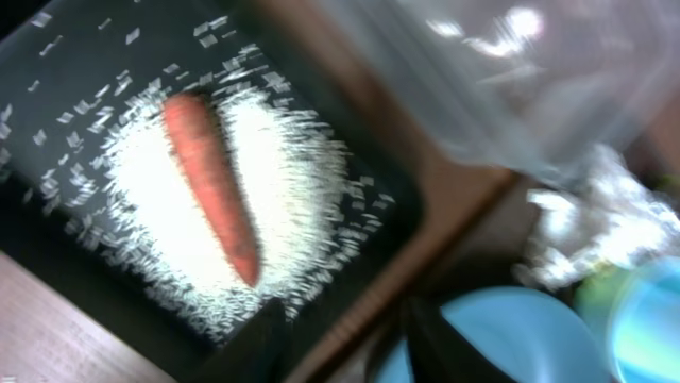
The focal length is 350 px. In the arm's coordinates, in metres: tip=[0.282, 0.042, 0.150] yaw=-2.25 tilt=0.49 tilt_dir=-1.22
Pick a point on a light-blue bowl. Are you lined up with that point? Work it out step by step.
Light-blue bowl: pixel (517, 325)
Where the gripper would land: (283, 230)
Error right in the picture ≈ 0.193 m
Error up in the picture ≈ -0.083 m
Picture right, in the arm's axes = (cos(yaw), sin(yaw)) = (cos(-2.25), sin(-2.25)) = (-0.628, -0.778)
Picture up, in the arm's axes = (-sin(yaw), cos(yaw)) = (0.778, -0.628)
Move = error right × picture right + error up × picture up = 0.193 × (-0.628, -0.778) + (-0.083) × (0.778, -0.628) = (-0.186, -0.098) m
Goal = tip + move = (0.282, 0.042) + (-0.186, -0.098) = (0.096, -0.056) m
Distance to move = √((-0.186)² + (-0.098)²) = 0.210 m
Lined up (within 0.02 m)? 0.210 ≥ 0.02, so no
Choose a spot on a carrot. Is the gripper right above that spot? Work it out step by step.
Carrot: pixel (189, 122)
Where the gripper would land: (283, 230)
Error right in the picture ≈ -0.058 m
Error up in the picture ≈ 0.070 m
Picture right, in the arm's axes = (cos(yaw), sin(yaw)) = (cos(-2.25), sin(-2.25)) = (-0.628, -0.778)
Picture up, in the arm's axes = (-sin(yaw), cos(yaw)) = (0.778, -0.628)
Move = error right × picture right + error up × picture up = -0.058 × (-0.628, -0.778) + 0.070 × (0.778, -0.628) = (0.091, 0.001) m
Goal = tip + move = (0.282, 0.042) + (0.091, 0.001) = (0.373, 0.043) m
Distance to move = √(0.091² + 0.001²) = 0.091 m
Lined up (within 0.02 m)? 0.091 ≥ 0.02, so no
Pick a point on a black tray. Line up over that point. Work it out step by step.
Black tray: pixel (102, 288)
Where the gripper would land: (283, 230)
Error right in the picture ≈ -0.110 m
Error up in the picture ≈ -0.031 m
Picture right, in the arm's axes = (cos(yaw), sin(yaw)) = (cos(-2.25), sin(-2.25)) = (-0.628, -0.778)
Picture up, in the arm's axes = (-sin(yaw), cos(yaw)) = (0.778, -0.628)
Move = error right × picture right + error up × picture up = -0.110 × (-0.628, -0.778) + (-0.031) × (0.778, -0.628) = (0.045, 0.105) m
Goal = tip + move = (0.282, 0.042) + (0.045, 0.105) = (0.327, 0.147) m
Distance to move = √(0.045² + 0.105²) = 0.114 m
Lined up before the move (within 0.02 m)? 0.114 ≥ 0.02, so no
